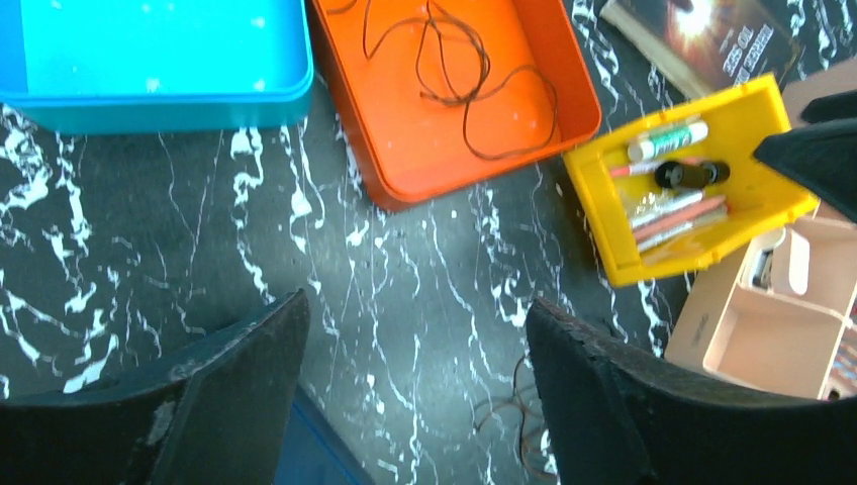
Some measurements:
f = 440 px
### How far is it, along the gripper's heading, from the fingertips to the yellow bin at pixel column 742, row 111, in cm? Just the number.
25.3

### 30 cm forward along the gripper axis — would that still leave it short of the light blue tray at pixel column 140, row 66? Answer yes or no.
No.

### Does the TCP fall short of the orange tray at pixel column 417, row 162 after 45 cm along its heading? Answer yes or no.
No.

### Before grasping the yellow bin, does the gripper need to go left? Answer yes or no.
No.

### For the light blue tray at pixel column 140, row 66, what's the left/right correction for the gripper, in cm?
19.6 to the left

